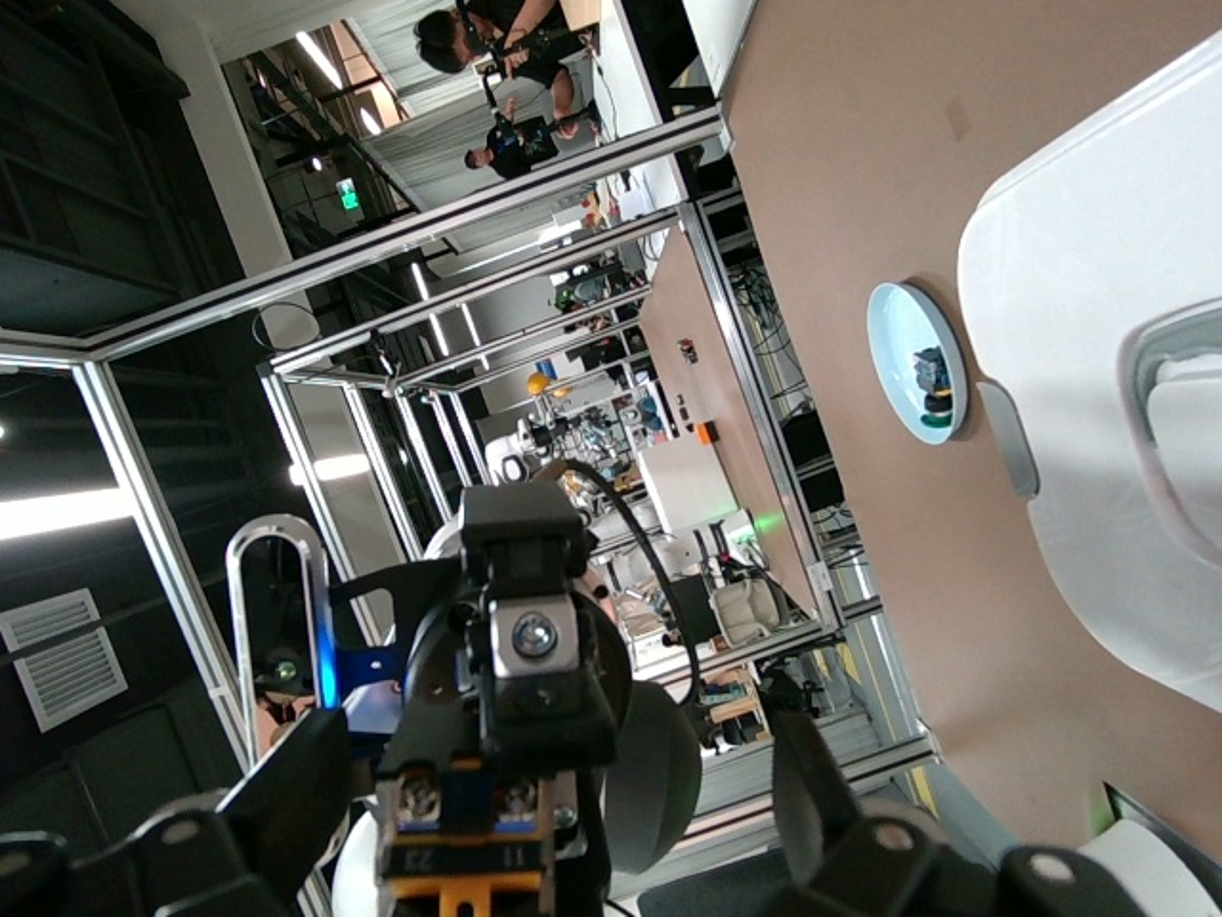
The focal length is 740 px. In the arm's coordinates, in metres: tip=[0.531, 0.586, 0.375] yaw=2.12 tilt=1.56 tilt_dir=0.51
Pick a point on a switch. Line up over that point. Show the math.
Switch: pixel (470, 841)
Going straight down, the gripper lands at: (567, 730)
Offset right in the picture: about 0.014 m, after correcting for the viewing angle (in raw pixels, the point is left of the landing spot)
Offset up in the picture: about 0.004 m
Picture right, in the arm's axes = (cos(yaw), sin(yaw)) = (cos(2.12), sin(2.12)) = (-0.522, 0.853)
Picture up, in the arm's axes = (-sin(yaw), cos(yaw)) = (-0.853, -0.522)
Move = offset right * picture right + offset up * picture up = 0.014 * (-0.522, 0.853) + 0.004 * (-0.853, -0.522) = (-0.011, 0.010) m
Goal = tip + move = (0.531, 0.586) + (-0.011, 0.010) = (0.520, 0.596) m
Length of the move = sqrt((-0.011)^2 + 0.010^2) = 0.015 m
Lined up before moving (within 0.02 m)? 0.015 < 0.02, so yes
